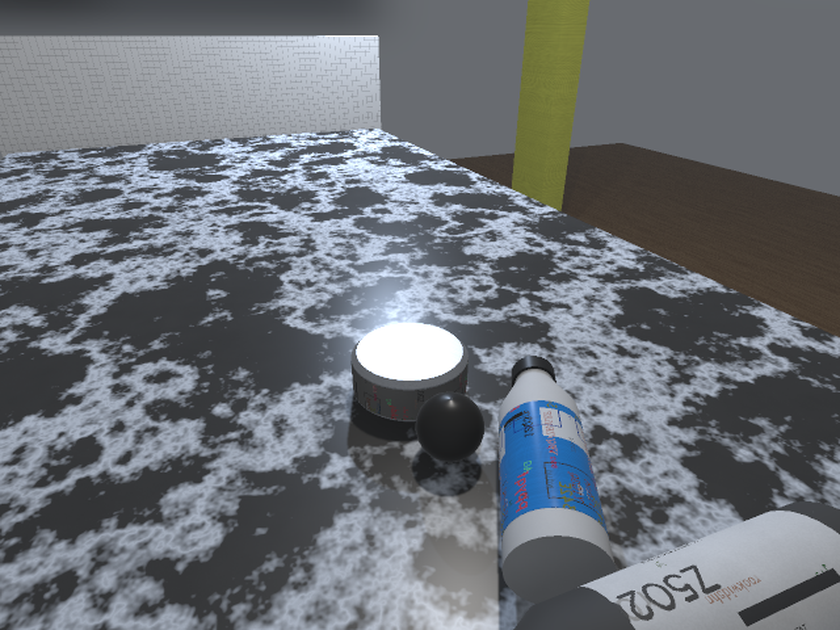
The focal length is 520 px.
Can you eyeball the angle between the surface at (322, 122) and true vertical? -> 0 deg
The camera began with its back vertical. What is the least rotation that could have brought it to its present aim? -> 29 deg
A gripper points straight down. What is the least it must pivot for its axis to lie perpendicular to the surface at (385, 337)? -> 0 deg
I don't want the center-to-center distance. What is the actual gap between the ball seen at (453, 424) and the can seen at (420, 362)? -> 0.009 m
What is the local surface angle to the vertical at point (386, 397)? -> 0 deg
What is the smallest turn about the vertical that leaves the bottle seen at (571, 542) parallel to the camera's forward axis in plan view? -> 6 deg
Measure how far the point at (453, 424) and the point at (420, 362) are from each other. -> 0.069 m
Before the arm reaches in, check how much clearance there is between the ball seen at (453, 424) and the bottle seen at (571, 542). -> 0.009 m
